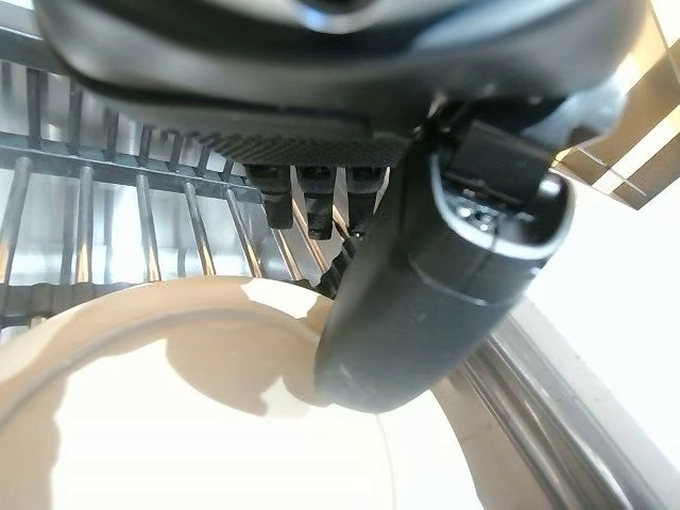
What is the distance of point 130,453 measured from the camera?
0.329ft

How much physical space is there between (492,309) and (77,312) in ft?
0.432

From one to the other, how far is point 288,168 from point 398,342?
0.081m

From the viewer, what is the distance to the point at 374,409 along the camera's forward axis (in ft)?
0.321

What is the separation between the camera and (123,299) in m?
0.120

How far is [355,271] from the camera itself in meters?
0.073

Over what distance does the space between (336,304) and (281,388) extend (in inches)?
2.22

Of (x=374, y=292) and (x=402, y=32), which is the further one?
(x=374, y=292)

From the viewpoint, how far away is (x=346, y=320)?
0.077m

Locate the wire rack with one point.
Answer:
(126, 202)

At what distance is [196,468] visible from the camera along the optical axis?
0.104 m

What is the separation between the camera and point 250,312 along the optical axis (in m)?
0.132

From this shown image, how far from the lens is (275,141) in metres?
0.061

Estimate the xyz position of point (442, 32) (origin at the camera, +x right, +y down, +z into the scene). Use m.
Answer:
(0.012, -0.031, 0.042)

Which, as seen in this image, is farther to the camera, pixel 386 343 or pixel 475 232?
pixel 386 343

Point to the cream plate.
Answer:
(191,424)

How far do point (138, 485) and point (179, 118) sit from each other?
104mm

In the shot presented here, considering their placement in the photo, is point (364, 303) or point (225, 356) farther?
point (225, 356)

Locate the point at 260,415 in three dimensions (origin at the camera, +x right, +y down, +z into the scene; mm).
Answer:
(-33, 52, 118)
